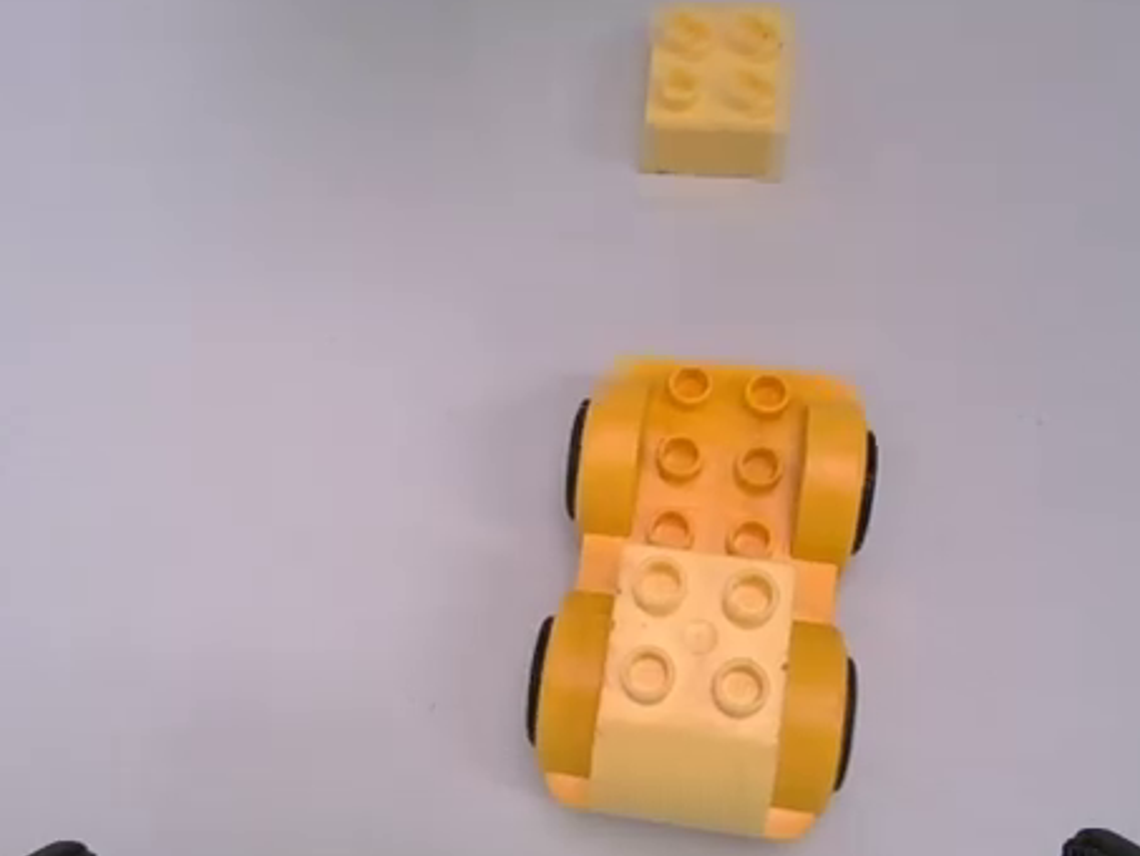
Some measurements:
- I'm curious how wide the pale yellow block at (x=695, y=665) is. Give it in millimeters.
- About 31 millimeters.
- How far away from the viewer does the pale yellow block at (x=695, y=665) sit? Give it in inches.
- About 6.7 inches.
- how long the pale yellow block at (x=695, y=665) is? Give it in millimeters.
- About 47 millimeters.
